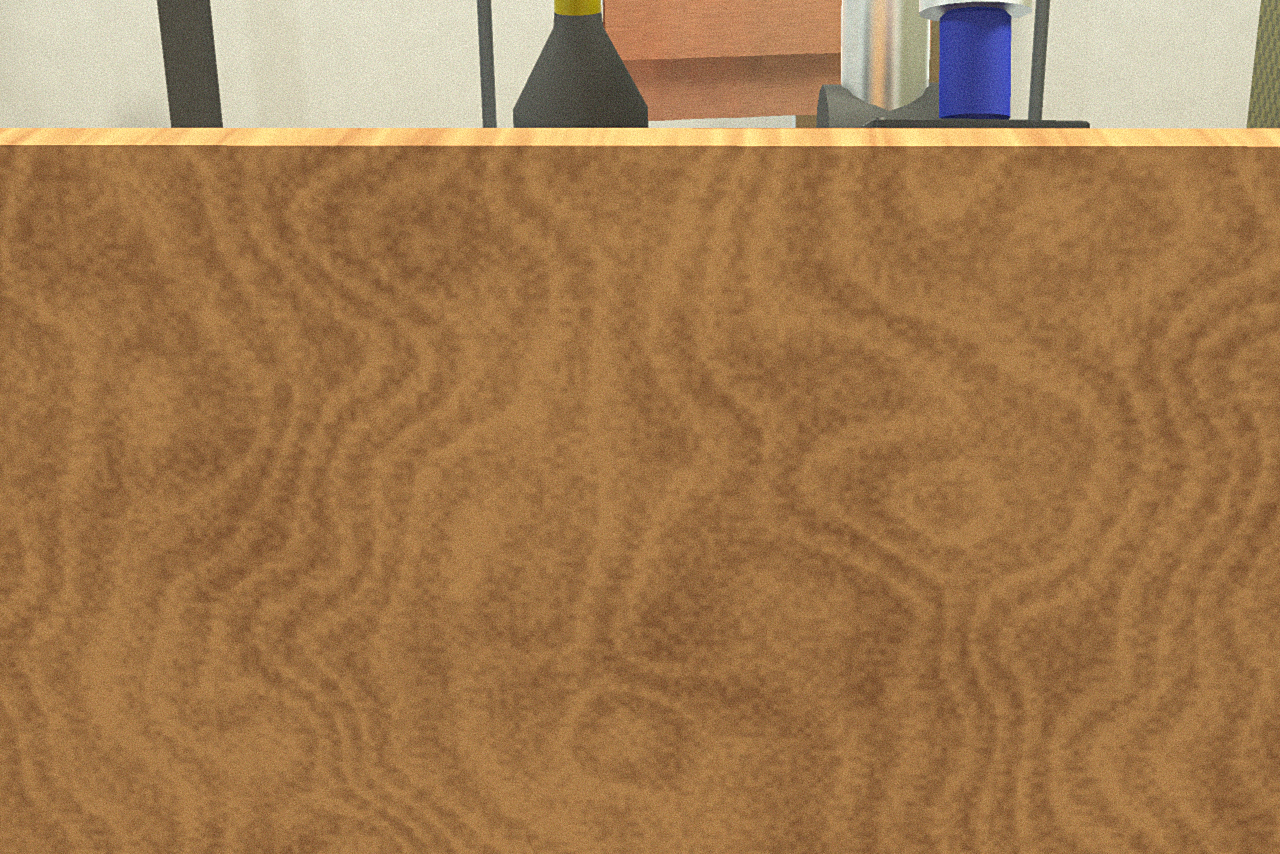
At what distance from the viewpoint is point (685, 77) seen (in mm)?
1632

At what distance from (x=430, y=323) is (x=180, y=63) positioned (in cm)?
284.9

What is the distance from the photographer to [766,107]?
5.416ft

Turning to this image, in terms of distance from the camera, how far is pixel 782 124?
4227mm

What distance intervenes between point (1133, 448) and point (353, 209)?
0.749 feet

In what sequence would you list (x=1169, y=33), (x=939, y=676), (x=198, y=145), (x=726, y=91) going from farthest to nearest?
1. (x=1169, y=33)
2. (x=726, y=91)
3. (x=939, y=676)
4. (x=198, y=145)

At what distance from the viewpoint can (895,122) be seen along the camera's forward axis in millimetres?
1019

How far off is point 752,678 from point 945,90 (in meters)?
0.566

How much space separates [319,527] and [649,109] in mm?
1144

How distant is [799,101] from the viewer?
1652 mm

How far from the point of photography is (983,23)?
102.3 centimetres

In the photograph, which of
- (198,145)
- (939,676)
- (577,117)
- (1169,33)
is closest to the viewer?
(198,145)

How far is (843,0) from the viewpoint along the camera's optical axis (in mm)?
1323

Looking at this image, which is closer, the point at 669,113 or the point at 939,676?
the point at 939,676

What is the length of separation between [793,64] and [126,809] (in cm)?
118.0

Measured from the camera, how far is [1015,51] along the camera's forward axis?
419.5 cm

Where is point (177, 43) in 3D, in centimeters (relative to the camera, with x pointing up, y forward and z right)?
(66.5, 318.7, -80.2)

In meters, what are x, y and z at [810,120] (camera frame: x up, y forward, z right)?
(0.596, 3.575, 0.332)

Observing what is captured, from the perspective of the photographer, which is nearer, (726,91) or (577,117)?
(577,117)

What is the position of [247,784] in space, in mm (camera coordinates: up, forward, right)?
(-113, 580, -124)

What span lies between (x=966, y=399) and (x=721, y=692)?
0.118 metres

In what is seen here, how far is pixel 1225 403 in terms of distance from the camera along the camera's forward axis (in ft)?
1.678

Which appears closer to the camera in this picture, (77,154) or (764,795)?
(77,154)
